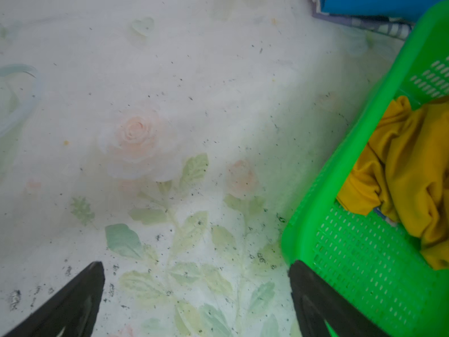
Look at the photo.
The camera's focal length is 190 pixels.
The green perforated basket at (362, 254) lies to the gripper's right.
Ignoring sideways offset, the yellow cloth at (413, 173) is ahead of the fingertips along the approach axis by 4.2 in.
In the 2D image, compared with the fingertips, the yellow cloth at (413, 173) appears higher.
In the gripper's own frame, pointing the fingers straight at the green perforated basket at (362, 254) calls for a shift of 8.3 in to the right and 4.5 in down.
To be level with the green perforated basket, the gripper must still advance 4.1 in.
